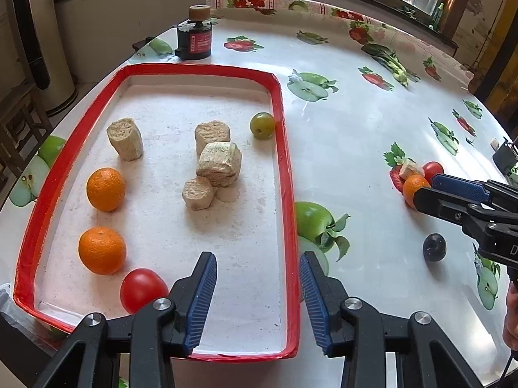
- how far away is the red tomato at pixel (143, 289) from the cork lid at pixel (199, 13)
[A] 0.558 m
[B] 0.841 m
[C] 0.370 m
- C
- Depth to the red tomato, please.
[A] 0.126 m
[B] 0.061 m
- A
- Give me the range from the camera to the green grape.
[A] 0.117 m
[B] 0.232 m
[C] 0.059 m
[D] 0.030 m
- B
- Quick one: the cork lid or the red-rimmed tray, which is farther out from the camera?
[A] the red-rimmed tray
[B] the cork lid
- B
